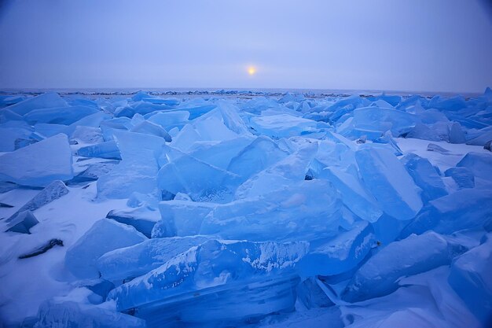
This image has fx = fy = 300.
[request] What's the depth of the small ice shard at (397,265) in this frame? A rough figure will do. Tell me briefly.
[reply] Approximately 1.6 meters.
